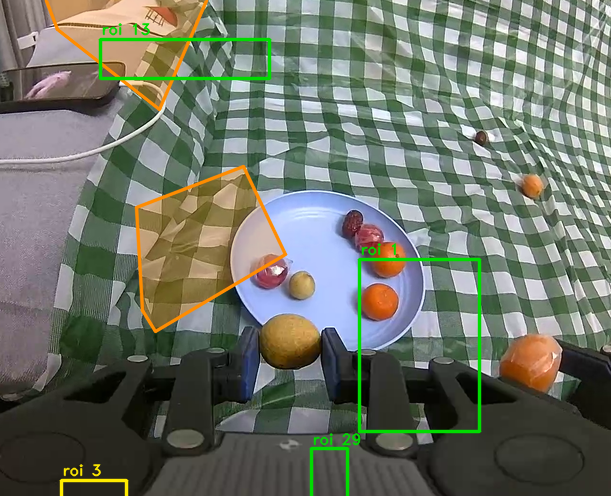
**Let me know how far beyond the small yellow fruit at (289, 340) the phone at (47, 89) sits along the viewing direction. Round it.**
Around 10 cm

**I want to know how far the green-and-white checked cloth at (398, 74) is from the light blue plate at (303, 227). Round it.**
Around 41 cm

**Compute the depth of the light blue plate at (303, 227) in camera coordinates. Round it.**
Around 40 cm

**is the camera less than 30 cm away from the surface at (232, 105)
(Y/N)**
N

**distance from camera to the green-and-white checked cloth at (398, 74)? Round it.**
Around 60 cm

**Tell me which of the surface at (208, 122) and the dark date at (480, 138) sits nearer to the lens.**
The surface at (208, 122)

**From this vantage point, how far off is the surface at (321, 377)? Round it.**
Around 29 cm

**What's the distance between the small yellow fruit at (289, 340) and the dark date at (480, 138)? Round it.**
Around 60 cm

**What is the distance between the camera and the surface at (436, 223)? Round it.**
Around 44 cm

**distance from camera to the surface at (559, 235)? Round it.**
Around 47 cm

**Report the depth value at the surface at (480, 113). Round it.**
Around 62 cm

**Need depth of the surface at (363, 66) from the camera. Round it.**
Around 60 cm

